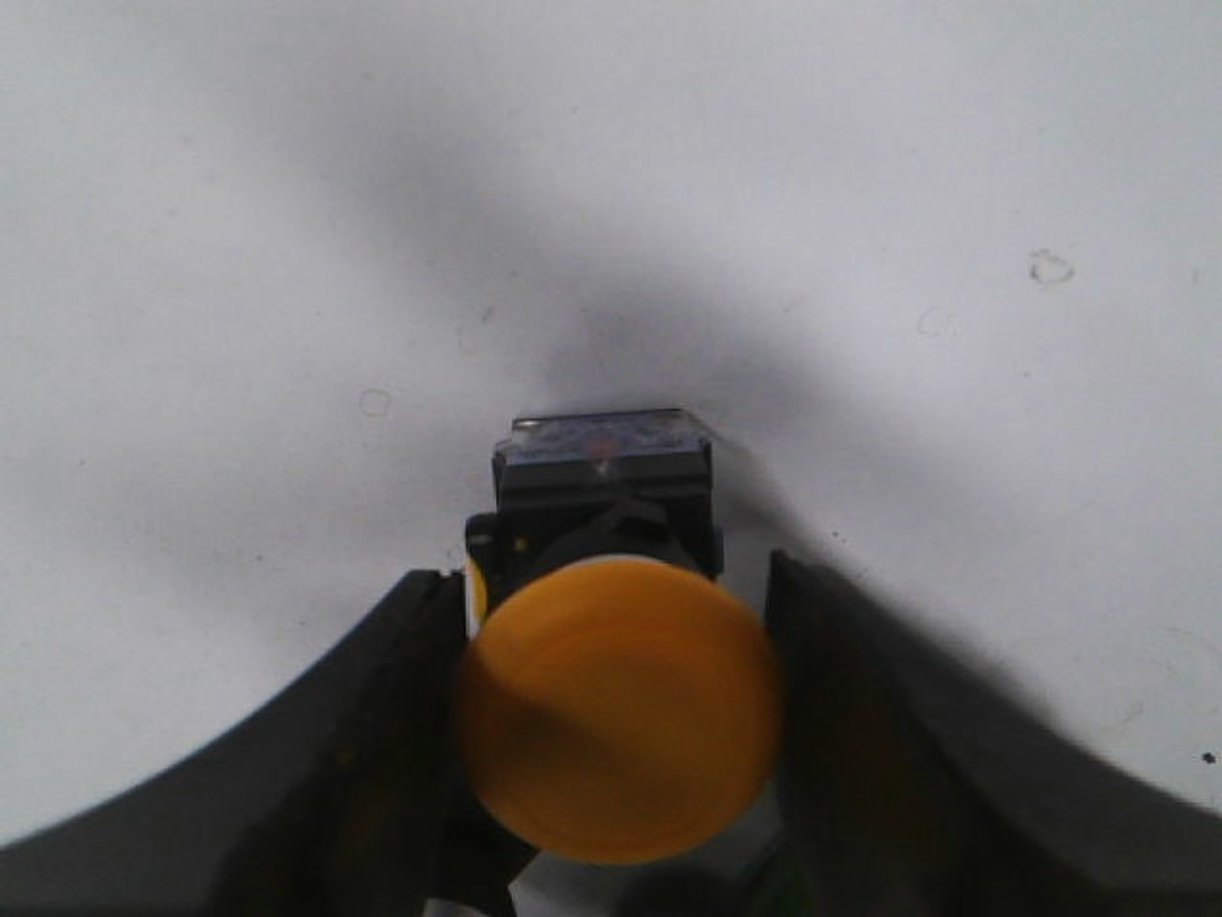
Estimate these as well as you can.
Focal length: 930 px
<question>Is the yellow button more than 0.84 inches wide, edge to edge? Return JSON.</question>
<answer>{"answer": true}</answer>
